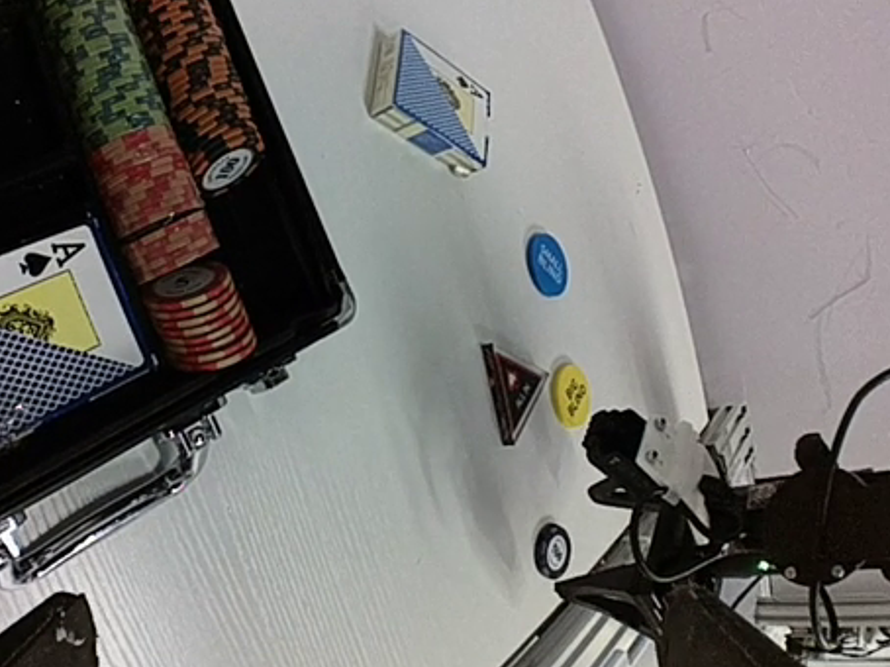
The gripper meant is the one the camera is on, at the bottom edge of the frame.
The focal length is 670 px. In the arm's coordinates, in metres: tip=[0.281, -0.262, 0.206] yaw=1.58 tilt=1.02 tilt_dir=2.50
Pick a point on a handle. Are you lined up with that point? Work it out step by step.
Handle: at (14, 562)
Spot straight below the gripper: (29, 537)
Gap right in the picture ≈ -0.009 m
Gap up in the picture ≈ -0.009 m
Picture right, in the arm's axes = (cos(yaw), sin(yaw)) = (cos(1.58), sin(1.58)) = (-0.009, 1.000)
Picture up, in the arm's axes = (-sin(yaw), cos(yaw)) = (-1.000, -0.009)
Move = gap right × picture right + gap up × picture up = -0.009 × (-0.009, 1.000) + (-0.009) × (-1.000, -0.009) = (0.009, -0.009) m
New position = tip + move = (0.281, -0.262) + (0.009, -0.009) = (0.290, -0.271) m
Length of the move = √(0.009² + (-0.009)²) = 0.013 m
Lined up (within 0.02 m)? 0.013 < 0.02, so yes
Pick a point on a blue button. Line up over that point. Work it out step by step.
Blue button: at (545, 257)
Spot straight below the gripper: (29, 537)
Gap right in the picture ≈ 0.354 m
Gap up in the picture ≈ 0.205 m
Picture right, in the arm's axes = (cos(yaw), sin(yaw)) = (cos(1.58), sin(1.58)) = (-0.009, 1.000)
Picture up, in the arm's axes = (-sin(yaw), cos(yaw)) = (-1.000, -0.009)
Move = gap right × picture right + gap up × picture up = 0.354 × (-0.009, 1.000) + 0.205 × (-1.000, -0.009) = (-0.208, 0.352) m
New position = tip + move = (0.281, -0.262) + (-0.208, 0.352) = (0.073, 0.090) m
Length of the move = √((-0.208)² + 0.352²) = 0.409 m
Lined up before the move (within 0.02 m)? 0.409 ≥ 0.02, so no
